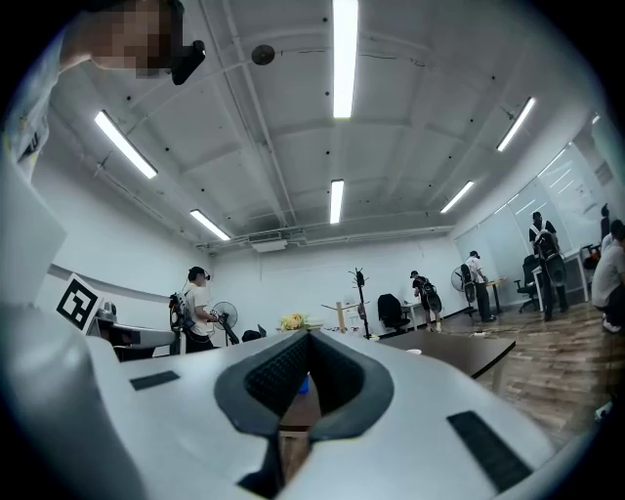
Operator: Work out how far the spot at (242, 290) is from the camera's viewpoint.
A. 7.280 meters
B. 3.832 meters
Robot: B
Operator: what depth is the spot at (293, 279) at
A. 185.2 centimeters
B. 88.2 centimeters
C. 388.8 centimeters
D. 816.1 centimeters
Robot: C
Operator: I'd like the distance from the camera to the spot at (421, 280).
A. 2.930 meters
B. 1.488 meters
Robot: A
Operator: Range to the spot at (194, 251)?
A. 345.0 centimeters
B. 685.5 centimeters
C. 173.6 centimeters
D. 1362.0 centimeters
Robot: A
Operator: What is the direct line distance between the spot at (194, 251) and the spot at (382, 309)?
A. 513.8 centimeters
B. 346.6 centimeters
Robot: A
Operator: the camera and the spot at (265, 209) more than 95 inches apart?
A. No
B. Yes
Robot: B
